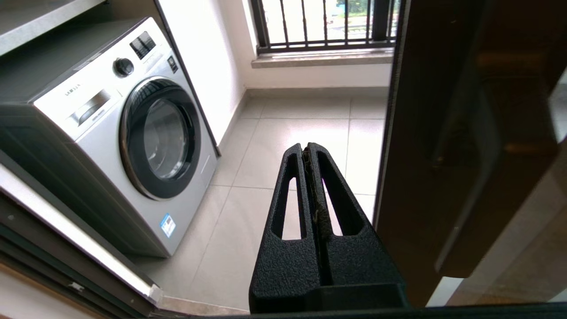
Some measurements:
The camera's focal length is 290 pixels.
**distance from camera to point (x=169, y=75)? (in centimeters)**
115

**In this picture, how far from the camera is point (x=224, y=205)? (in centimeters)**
146

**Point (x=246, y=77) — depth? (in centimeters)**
195

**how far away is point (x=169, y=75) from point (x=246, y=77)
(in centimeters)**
86

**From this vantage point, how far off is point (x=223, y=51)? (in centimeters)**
169

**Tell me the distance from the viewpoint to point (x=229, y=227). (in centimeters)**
136

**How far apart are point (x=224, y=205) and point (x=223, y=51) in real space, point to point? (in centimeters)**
91

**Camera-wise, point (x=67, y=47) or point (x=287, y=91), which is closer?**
point (x=67, y=47)

